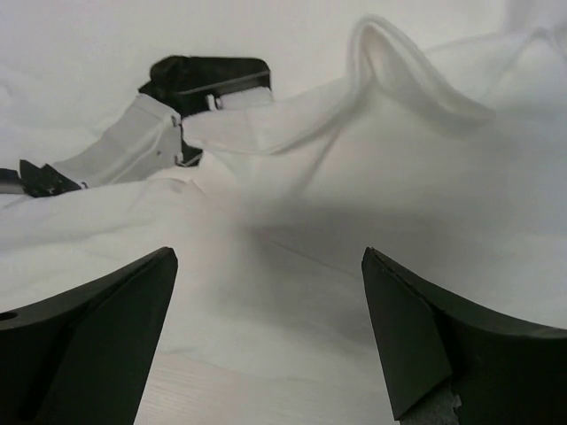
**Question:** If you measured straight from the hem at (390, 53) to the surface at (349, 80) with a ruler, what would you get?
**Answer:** around 2.2 centimeters

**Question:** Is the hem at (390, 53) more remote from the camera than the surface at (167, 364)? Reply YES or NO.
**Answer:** NO

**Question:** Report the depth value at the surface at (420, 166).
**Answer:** around 17.5 centimeters

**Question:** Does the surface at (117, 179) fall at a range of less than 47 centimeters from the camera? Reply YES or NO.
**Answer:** YES

